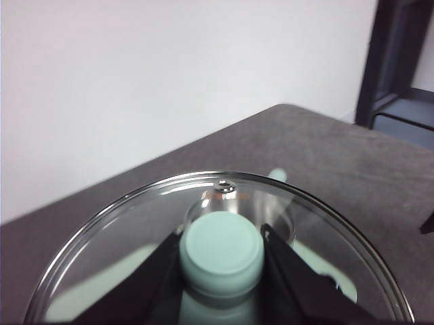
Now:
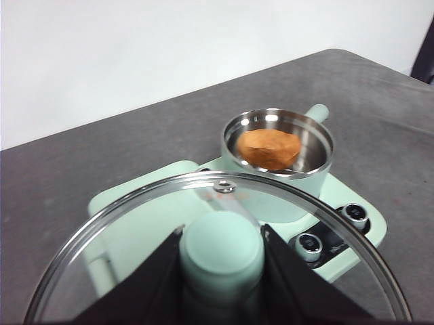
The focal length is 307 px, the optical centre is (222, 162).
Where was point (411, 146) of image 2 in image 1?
[368, 196]
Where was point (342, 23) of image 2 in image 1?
[287, 80]
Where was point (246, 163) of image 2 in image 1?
hidden
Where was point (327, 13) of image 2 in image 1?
[272, 74]
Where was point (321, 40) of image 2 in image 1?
[270, 97]
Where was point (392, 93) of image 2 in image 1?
[342, 142]
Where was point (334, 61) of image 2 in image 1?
[285, 115]
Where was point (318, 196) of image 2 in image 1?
hidden
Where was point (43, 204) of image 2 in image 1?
out of view
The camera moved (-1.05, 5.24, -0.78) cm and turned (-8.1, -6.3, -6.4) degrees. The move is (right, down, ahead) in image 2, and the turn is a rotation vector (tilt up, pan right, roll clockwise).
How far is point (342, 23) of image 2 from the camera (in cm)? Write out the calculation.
Match in image 1: (287, 80)
Lens distortion: small
Without the rotation = (287, 80) rotated by (8.1, 6.3, 6.4) degrees = (340, 38)
Shift in y = 38 - 23 = 15 px
Pixels from centre = 38 - 162 = -124 px
Depth = (focal length * move down - pixels from centre * move ahead) / shift = (307 * 5.24 - (-124) * (-0.78)) / 15 = (1608.68 - 96.72) / 15 = 1511.96 / 15 = 100.8 cm
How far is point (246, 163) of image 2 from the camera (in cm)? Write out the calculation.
Match in image 1: hidden, so can't triangulate
Estimated depth ≈ 39.6 cm
